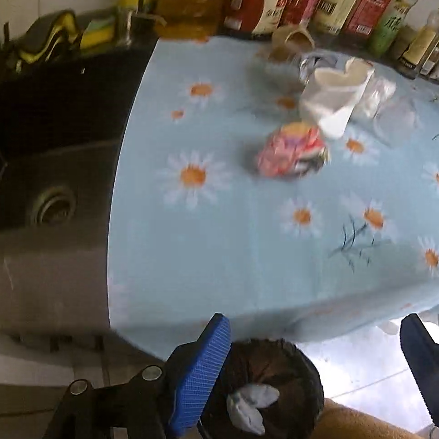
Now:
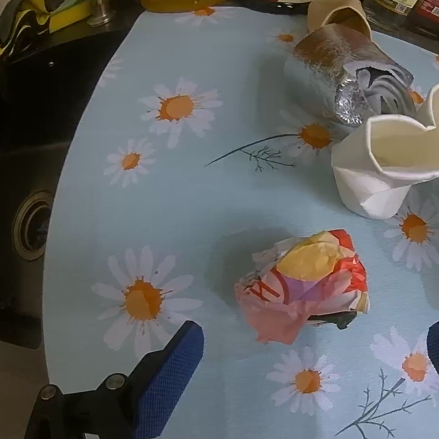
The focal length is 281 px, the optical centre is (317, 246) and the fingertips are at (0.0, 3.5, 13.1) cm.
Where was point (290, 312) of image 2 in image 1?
[288, 155]
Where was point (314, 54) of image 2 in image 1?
[281, 56]
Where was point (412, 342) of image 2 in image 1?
[366, 202]
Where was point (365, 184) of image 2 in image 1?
[319, 111]
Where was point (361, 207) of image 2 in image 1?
[319, 127]
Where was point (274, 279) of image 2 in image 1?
[279, 138]
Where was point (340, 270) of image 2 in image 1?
[311, 134]
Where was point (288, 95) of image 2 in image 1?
[268, 84]
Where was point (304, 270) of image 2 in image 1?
[294, 133]
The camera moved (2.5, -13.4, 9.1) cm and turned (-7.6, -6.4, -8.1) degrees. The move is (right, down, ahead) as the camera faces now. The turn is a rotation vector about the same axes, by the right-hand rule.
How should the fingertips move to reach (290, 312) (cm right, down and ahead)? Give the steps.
Match in image 1: (288, 155)
Lens distortion: small
Corrected for the turn = (288, 155) rotated by (7.6, 6.4, 8.1) degrees = (335, 111)
Parallax in y = 111 − 312 = -201 px
Pixels from centre = 111 − 246 = -135 px
Depth = (focal length × move down − pixels from centre × move ahead) ÷ parallax = (281 × (-13.4) − (-135) × 9.1) ÷ (-201) = (-3765.4 − (-1228.5)) ÷ (-201) = -2536.9 ÷ (-201) = 12.6 cm
Right of the camera = (x − centre x) × depth ÷ focal length = (290 − 317) × 12.6 ÷ 281 = -1.2 cm
Down from the camera = (y − centre y) × depth ÷ focal length = (312 − 246) × 12.6 ÷ 281 = 3.0 cm
Offset = (right, down, depth) − fingertips = (-1.2, 3.0, 12.6) − (0.0, 3.5, 13.1) = (-1.2, -0.5, -0.5) cm
Between the fingers? yes
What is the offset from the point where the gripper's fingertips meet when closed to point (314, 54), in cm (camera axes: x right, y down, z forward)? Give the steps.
Match in image 1: (281, 56)
Lens distortion: too large to triangulate
Depth by eye ≈ 14.5 cm
Right of the camera ≈ -0.2 cm
Down from the camera ≈ -12.0 cm
Offset = (right, down, depth) − fingertips = (-0.2, -12.0, 14.5) − (0.0, 3.5, 13.1) = (-0.2, -15.5, 1.4) cm
Between the fingers? no
